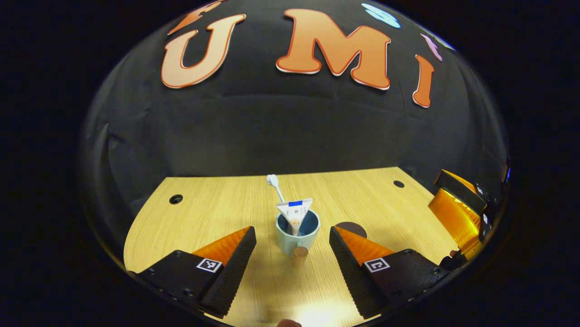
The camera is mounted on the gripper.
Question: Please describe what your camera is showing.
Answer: A fisheye view shows my two black and orange gripper fingers pointing toward a cup with a toothbrush and a tube in it, with big letters on a dark backdrop behind.

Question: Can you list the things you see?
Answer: I see a pale blue cup holding a toothbrush and a white tube, a dark round coaster, my gripper's two fingers, and large letters on a black backdrop.

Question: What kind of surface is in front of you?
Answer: A light wooden tabletop.

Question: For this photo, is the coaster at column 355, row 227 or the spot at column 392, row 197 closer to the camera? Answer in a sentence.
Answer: Between the spot at column 392, row 197 and the coaster at column 355, row 227, the nearer to the camera turns out to be the coaster at column 355, row 227.

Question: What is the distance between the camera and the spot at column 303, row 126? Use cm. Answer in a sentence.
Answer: From the viewpoint of this photo, the spot at column 303, row 126 is 47.4 centimeters away.

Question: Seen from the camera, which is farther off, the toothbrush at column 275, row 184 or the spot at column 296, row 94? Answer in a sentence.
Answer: Depth comparison of the toothbrush at column 275, row 184 and the spot at column 296, row 94: the farther is the spot at column 296, row 94.

